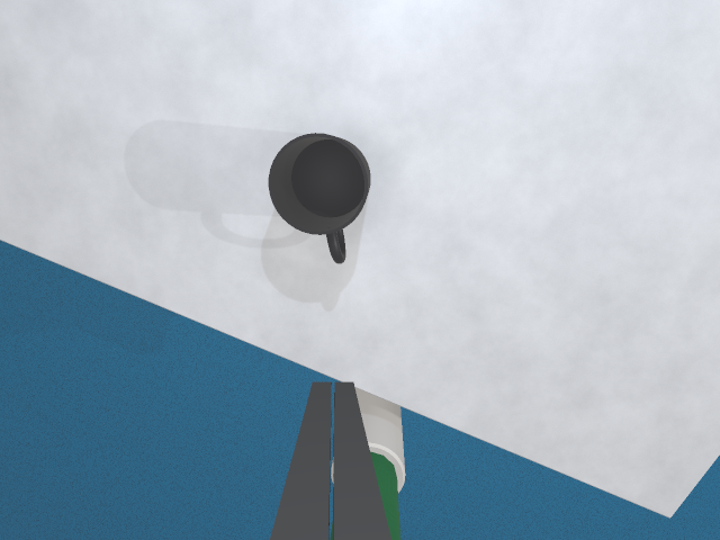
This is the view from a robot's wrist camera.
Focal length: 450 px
> how far sideways is the point at x=627, y=119 from the tool tip
[centimetres] No need to be exact.
Approximately 29 centimeters right.
> Is the mug less than 50 centimeters away from the gripper tips or not? Reply YES or NO.
YES
> In the wrist view, how should the gripper be shifted to sit in line with the point at x=240, y=80 in centimetres? No need to be exact.
Move 9 centimeters left and 9 centimeters up to align with the point at x=240, y=80.
> What's the forward offset of the point at x=492, y=131 from the fingertips along the tool axis in centimetres? No need to be exact.
35 centimeters ahead.
